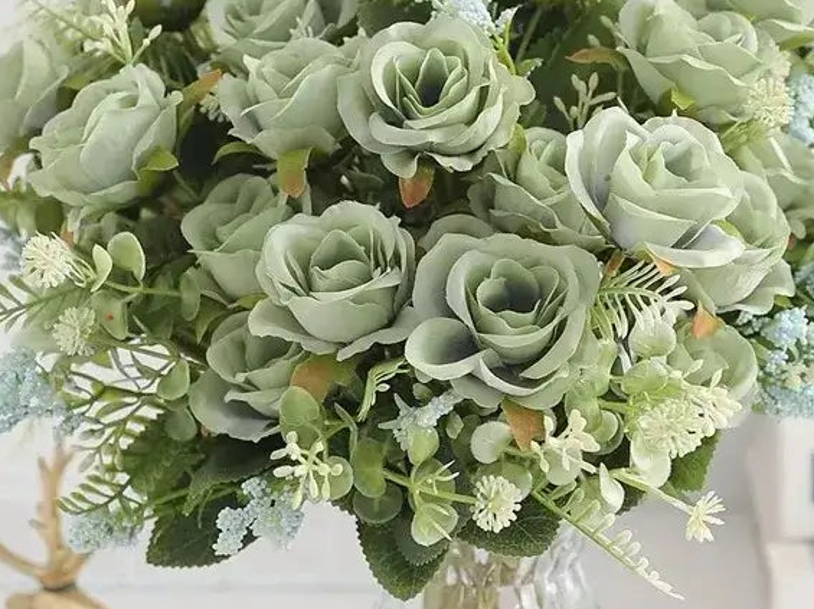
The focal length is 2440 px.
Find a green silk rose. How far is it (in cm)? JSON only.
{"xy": [431, 95], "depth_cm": 59.2}
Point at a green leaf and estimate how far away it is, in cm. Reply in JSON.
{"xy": [516, 533], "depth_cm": 64.0}
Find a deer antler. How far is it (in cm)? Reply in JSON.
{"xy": [52, 523], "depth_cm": 84.5}
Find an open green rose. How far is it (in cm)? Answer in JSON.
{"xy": [502, 317], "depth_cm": 58.0}
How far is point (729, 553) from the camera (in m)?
1.108
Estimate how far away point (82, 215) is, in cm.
63.0
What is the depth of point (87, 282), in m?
0.613
